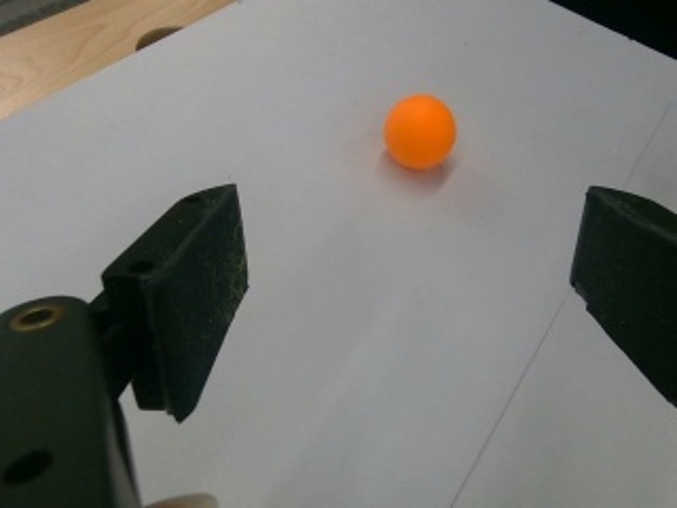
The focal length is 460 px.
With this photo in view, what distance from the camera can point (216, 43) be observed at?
318mm

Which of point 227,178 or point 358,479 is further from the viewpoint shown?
point 227,178

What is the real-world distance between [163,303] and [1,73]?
0.341 metres

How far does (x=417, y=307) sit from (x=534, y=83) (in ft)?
0.684

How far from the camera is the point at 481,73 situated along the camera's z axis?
0.321 m

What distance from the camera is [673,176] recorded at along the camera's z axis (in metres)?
0.277

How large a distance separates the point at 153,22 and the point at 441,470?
14.65 inches

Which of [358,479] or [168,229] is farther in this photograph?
[358,479]

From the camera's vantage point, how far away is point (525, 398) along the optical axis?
195 mm

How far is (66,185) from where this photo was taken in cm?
24.7

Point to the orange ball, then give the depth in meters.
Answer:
[419,132], 0.237 meters

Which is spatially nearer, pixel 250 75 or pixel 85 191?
pixel 85 191

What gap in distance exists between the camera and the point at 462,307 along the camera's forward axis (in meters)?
0.218

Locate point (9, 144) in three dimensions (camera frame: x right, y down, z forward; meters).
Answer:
(-0.174, -0.058, 0.260)

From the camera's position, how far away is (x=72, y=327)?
7.1cm

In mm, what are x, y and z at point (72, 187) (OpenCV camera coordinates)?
(-134, -34, 246)

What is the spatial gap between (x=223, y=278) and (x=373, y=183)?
17.3 cm

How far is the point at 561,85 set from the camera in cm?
32.1
